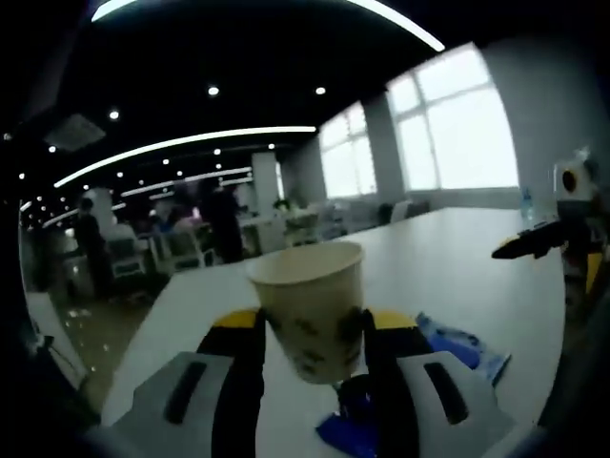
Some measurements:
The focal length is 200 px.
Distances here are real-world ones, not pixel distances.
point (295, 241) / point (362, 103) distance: 2.67m
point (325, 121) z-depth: 4.28m
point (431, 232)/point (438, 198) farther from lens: point (438, 198)
